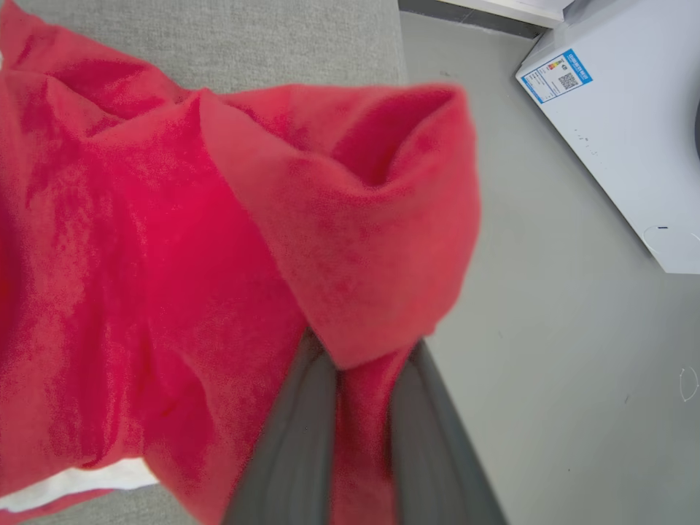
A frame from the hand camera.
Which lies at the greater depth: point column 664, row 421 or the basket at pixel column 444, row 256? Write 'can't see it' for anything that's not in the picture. can't see it
